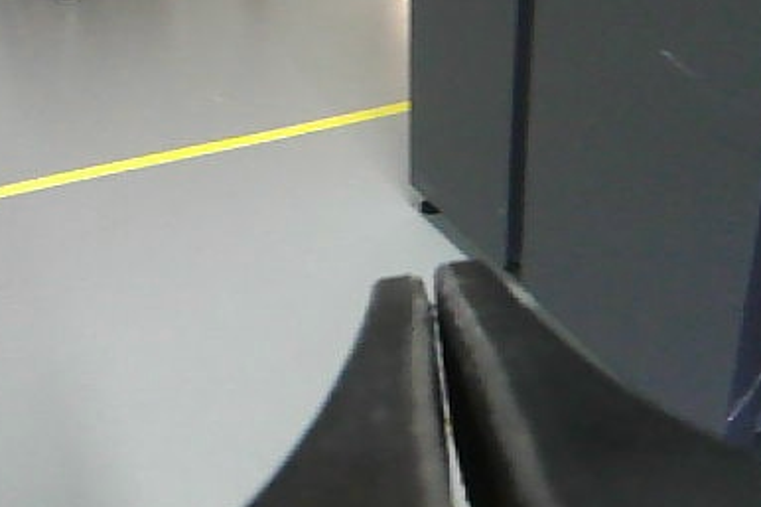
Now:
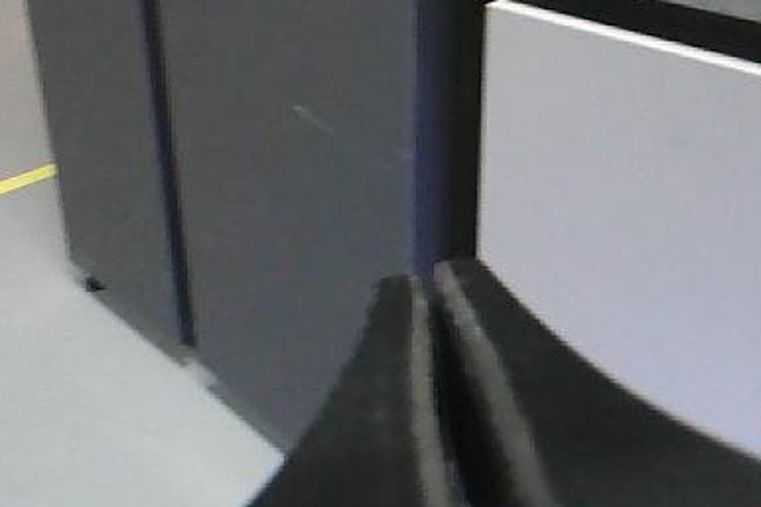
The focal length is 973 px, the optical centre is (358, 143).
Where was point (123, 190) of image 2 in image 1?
[472, 123]
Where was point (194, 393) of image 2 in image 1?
hidden
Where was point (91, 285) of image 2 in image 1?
[426, 208]
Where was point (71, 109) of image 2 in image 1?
[435, 48]
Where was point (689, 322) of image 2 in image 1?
out of view
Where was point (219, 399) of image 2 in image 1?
hidden
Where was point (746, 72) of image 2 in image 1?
out of view
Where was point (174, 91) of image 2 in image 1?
[539, 35]
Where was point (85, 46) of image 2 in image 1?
out of view
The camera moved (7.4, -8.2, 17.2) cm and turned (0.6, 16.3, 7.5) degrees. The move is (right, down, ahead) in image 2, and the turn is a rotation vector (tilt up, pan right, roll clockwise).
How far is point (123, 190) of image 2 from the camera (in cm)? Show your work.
In image 1: (472, 123)
Lens distortion: small
Without the rotation = (472, 123) rotated by (-0.6, -16.3, -7.5) degrees = (191, 137)
Disparity in x = 191 - 123 = 68 px
Pixels from centre = 191 - 358 = -167 px
Depth = (focal length · move right - pixels from centre · move ahead) / disparity = (973 · 7.4 - (-167) · 17.2) / 68 = (7200.2 - (-2872.4)) / 68 = 10072.6 / 68 = 148.1 cm
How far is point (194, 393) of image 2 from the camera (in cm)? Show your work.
In image 1: hidden, so can't triangulate
Estimated depth ≈ 149.6 cm
